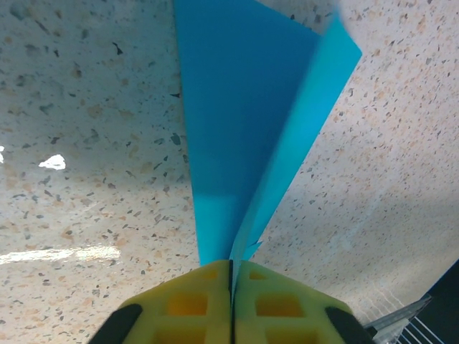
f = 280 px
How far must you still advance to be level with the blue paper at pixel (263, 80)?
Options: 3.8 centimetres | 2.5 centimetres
3.8 centimetres

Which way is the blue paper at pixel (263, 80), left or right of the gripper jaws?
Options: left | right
right

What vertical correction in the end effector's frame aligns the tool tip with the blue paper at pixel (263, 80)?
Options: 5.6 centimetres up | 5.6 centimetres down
5.6 centimetres up

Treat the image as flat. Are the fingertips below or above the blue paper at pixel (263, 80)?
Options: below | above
below

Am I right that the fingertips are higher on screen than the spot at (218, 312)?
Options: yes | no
yes

